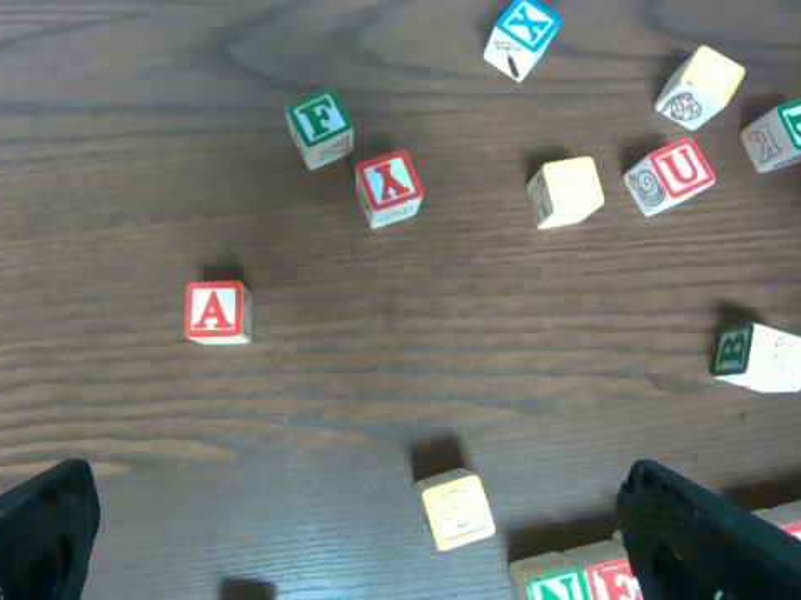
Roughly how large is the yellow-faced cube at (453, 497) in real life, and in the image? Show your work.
Real span ≈ 3.4 cm
Opposite edges: (445, 474), (468, 542)
Apparent span = √((468 - 445)² + (542 - 474)²) = 72 px
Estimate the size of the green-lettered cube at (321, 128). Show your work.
Real span ≈ 3.9 cm
Opposite edges: (306, 99), (336, 158)
Apparent span = √((336 - 306)² + (158 - 99)²) = 66 px
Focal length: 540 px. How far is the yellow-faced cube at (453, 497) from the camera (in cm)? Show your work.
Depth = focal length · real span / apparent span = 540 · 3.4 / 72 = 25.5 cm
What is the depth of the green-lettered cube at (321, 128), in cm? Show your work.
Depth = focal length · real span / apparent span = 540 · 3.9 / 66 = 31.9 cm
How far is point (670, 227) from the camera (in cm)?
33.3
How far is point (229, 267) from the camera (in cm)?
32.6
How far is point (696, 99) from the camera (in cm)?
32.2
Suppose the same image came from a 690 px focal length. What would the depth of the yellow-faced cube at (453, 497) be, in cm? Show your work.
Depth = focal length · real span / apparent span = 690 · 3.4 / 72 = 32.6 cm
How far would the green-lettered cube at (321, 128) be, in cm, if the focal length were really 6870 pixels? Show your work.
Depth = focal length · real span / apparent span = 6870 · 3.9 / 66 = 406.0 cm
